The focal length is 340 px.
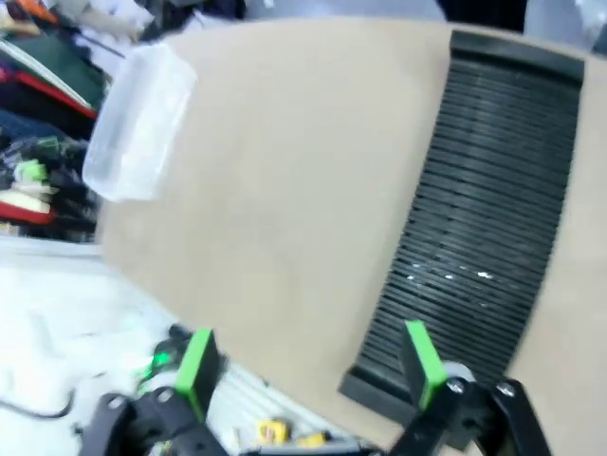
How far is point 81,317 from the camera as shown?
1575 millimetres

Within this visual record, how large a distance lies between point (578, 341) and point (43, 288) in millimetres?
2004

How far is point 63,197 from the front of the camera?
163.9cm

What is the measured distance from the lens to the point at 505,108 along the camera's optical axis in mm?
340

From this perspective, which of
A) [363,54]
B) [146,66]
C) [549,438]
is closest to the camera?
[549,438]

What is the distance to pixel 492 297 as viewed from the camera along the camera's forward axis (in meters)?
0.333

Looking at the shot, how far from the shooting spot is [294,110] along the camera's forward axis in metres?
0.517

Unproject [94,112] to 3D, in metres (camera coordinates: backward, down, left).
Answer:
(-1.410, -0.608, 1.046)

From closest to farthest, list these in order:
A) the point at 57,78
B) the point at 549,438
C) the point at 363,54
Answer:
the point at 549,438
the point at 363,54
the point at 57,78

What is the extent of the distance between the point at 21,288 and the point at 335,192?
1.708m

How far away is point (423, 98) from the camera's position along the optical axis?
0.414 meters

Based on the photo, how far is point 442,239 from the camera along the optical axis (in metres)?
0.370

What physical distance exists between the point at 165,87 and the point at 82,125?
127.3 cm

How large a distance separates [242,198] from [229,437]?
0.534 m

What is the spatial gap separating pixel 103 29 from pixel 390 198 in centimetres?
329.2

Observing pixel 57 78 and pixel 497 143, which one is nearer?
pixel 497 143

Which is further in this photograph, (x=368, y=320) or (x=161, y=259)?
(x=161, y=259)

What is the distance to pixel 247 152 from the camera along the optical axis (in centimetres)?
55.9

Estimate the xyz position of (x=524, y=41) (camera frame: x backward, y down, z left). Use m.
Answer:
(-0.340, -0.261, -0.299)

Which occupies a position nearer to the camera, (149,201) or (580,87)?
(580,87)

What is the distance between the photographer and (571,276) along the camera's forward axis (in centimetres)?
29.4

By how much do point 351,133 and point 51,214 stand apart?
5.942 ft

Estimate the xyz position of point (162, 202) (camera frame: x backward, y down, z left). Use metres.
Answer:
(-0.666, -0.066, 0.292)
